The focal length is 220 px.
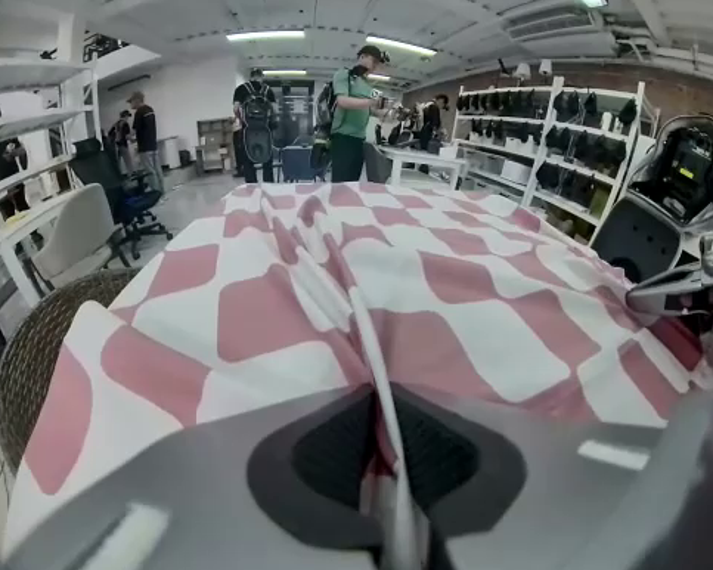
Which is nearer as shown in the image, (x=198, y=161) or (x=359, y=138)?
(x=359, y=138)

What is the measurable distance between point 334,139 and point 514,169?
2274 mm

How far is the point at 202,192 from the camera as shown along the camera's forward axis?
3.182m

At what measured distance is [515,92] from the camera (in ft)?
5.979

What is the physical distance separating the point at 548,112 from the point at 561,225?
51.09 inches

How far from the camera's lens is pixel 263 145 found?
86.24 inches

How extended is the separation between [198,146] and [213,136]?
44.9 cm

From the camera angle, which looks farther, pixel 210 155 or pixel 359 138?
pixel 210 155

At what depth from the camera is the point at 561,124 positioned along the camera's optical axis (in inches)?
56.43

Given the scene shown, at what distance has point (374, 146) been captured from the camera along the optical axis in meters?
1.521

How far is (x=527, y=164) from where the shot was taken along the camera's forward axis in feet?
6.994

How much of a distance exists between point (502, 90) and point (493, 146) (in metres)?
0.821

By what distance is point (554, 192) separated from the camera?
1799mm

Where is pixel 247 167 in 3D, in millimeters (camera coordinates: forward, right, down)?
(2386, -1356, -1411)

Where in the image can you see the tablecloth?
(355, 288)

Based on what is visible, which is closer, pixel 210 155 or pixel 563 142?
pixel 563 142

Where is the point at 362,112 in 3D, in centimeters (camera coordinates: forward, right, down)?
(156.4, 2.6, -144.1)

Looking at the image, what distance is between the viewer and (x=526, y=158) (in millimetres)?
2126
